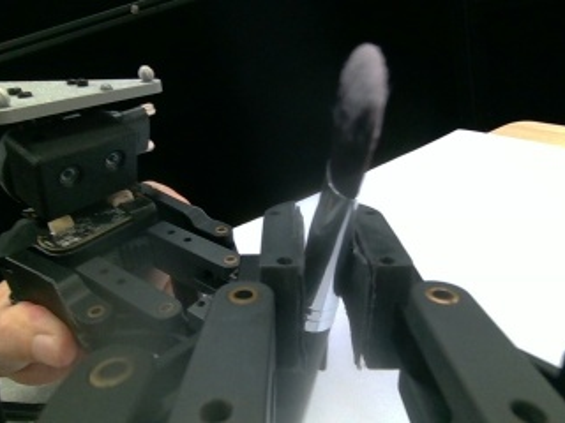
Q1. How far does the camera sit from the spot at (145, 275) (cm)?
A1. 16.7

Q2. How far does the camera sit from the spot at (511, 281) (cm)?
A2. 26.9

Q3. How far does the camera sit from the spot at (458, 305) (cm)?
A3. 6.7

Q4. How far does the camera sit from the spot at (392, 34) (cm)?
A4. 115.4

Q5. How far does the camera sit from the spot at (286, 46) (cm)?
A5. 105.1

Q6. How far does the camera sit from the spot at (348, 20) (cm)?
A6. 109.1

